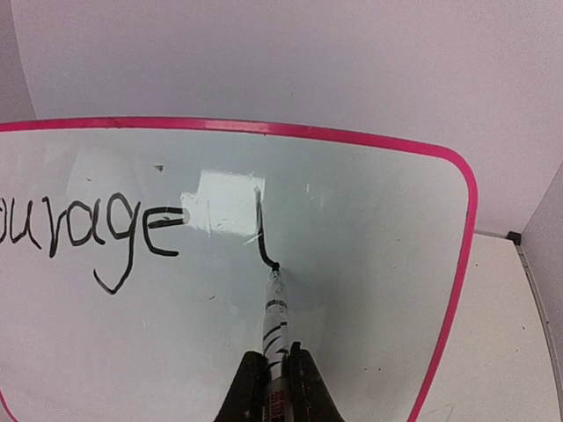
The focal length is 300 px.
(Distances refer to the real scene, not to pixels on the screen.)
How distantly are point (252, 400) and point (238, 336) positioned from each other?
0.09m

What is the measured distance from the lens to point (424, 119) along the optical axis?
1.321ft

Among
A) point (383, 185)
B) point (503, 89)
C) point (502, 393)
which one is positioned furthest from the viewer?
point (503, 89)

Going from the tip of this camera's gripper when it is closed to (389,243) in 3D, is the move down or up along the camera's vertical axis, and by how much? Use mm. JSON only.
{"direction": "up", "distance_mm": 36}

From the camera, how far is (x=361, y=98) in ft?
1.35

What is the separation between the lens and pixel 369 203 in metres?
0.14

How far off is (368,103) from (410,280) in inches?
13.51

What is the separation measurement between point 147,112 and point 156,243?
47.2 centimetres

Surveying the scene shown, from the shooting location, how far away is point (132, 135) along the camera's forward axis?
138 millimetres

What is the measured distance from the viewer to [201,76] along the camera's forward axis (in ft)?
1.49

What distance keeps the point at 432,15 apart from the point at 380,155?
0.33m

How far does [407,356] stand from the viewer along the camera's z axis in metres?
0.15

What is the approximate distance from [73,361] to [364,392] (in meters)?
0.19

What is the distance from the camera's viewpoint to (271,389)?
76mm

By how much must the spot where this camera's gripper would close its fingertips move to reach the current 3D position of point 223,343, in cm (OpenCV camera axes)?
(-3.0, 1.9, 5.7)

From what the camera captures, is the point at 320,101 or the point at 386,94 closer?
the point at 386,94

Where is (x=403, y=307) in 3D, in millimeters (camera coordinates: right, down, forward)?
(67, 50, 144)

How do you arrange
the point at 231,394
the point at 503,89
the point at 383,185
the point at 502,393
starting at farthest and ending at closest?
the point at 503,89, the point at 502,393, the point at 383,185, the point at 231,394

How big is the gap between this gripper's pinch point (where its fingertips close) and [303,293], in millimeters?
53

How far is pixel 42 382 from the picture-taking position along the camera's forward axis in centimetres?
15.6

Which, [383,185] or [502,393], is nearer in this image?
[383,185]

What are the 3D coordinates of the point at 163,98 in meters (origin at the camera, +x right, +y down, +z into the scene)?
(-0.202, -0.204, 0.499)

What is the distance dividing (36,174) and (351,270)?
0.18 metres

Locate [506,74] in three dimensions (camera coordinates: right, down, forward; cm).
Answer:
(33.1, -19.6, 31.4)

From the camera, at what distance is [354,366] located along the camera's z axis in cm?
15.0

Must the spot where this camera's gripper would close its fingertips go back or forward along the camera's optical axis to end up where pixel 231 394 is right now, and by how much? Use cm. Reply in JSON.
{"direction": "back", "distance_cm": 2.6}
